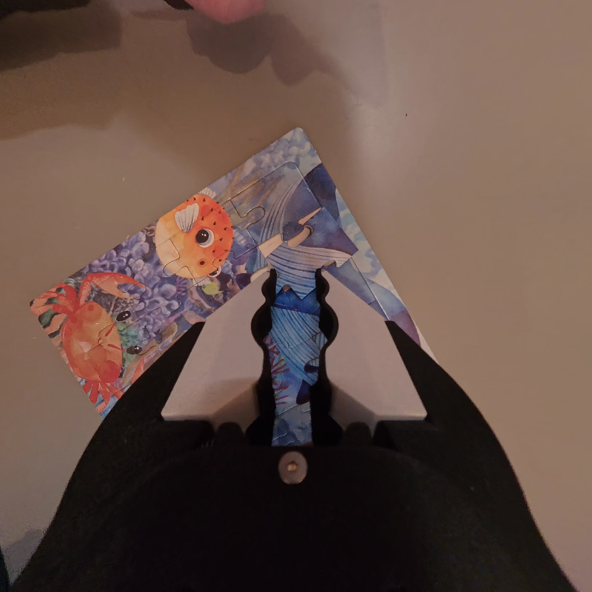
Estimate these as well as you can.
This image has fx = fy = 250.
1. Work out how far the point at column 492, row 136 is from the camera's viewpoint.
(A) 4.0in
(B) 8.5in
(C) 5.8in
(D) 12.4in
C
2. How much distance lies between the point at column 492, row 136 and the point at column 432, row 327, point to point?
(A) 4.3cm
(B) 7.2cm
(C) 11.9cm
C
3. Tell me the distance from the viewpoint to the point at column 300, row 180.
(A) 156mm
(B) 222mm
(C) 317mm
A
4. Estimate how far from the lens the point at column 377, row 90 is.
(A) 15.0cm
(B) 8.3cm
A
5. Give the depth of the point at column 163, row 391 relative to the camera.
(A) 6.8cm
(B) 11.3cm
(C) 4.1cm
A
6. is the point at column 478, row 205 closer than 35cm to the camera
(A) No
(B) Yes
B
